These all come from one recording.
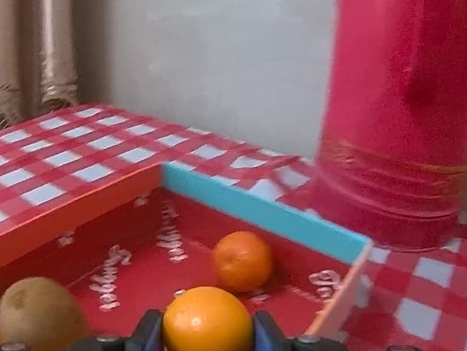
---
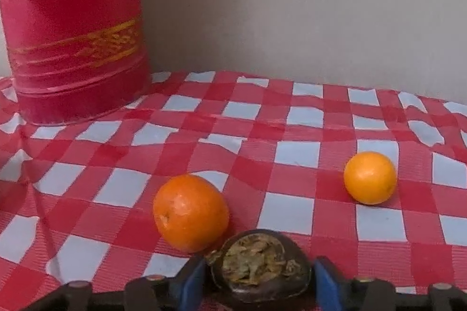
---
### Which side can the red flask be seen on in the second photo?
left

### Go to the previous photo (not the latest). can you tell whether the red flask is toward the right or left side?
right

